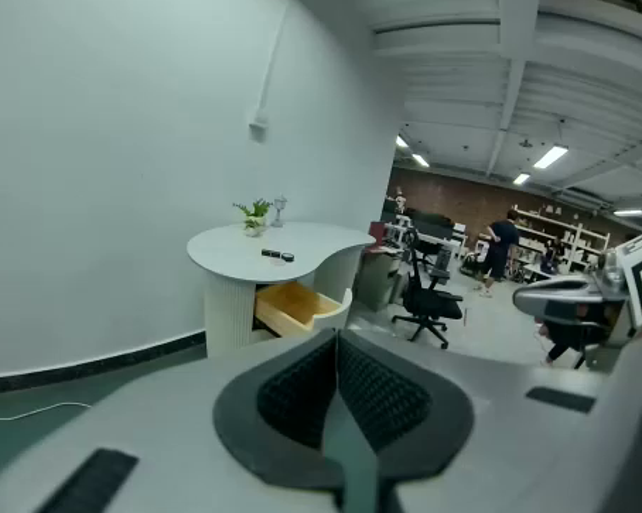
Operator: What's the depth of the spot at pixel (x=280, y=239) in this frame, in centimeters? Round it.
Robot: 106 cm
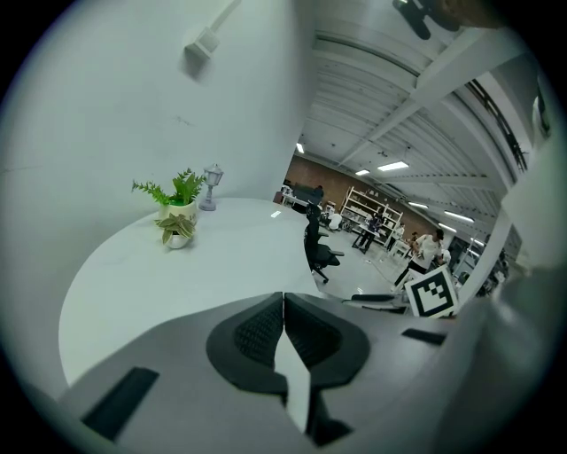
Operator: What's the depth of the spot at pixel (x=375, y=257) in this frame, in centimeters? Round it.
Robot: 388 cm
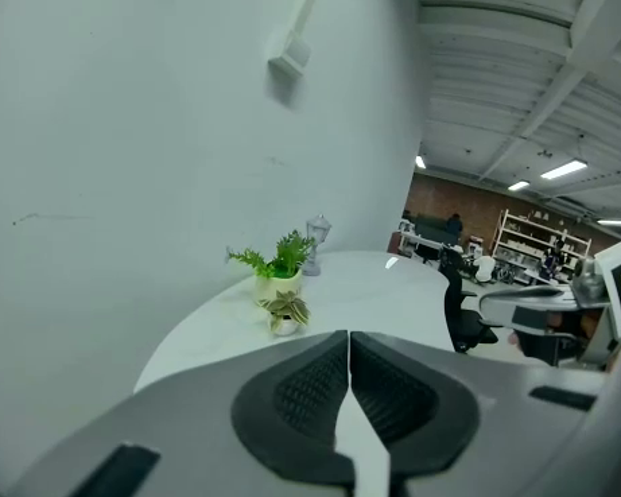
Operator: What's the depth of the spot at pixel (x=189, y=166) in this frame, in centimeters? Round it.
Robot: 36 cm
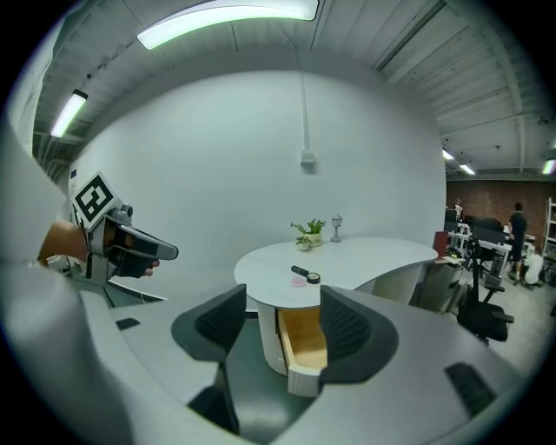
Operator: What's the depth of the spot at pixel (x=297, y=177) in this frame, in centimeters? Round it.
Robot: 89 cm
